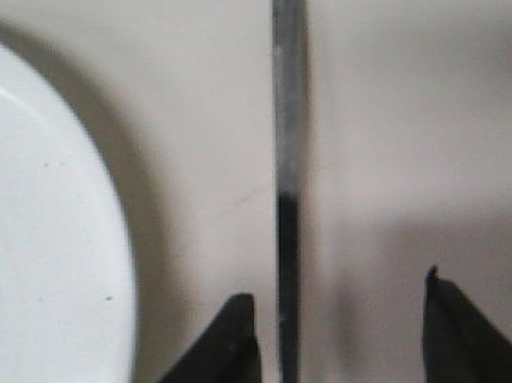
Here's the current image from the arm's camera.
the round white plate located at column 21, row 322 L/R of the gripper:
left
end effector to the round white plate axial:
60 mm
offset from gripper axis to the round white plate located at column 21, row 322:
left by 91 mm and down by 39 mm
